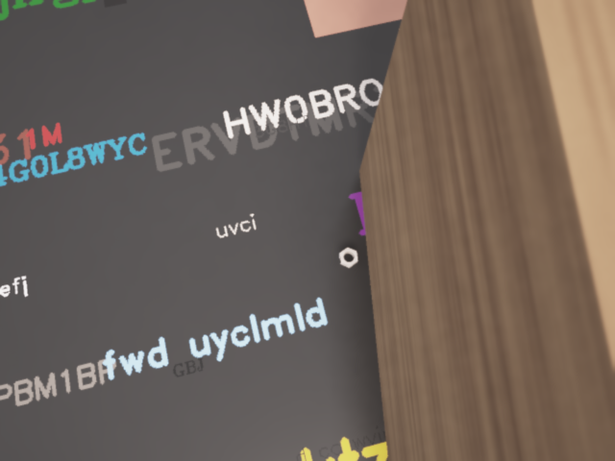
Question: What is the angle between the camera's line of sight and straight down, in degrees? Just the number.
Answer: 15

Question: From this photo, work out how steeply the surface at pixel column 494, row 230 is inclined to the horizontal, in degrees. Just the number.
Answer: 90

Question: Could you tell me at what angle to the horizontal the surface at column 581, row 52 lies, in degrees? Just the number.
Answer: 0

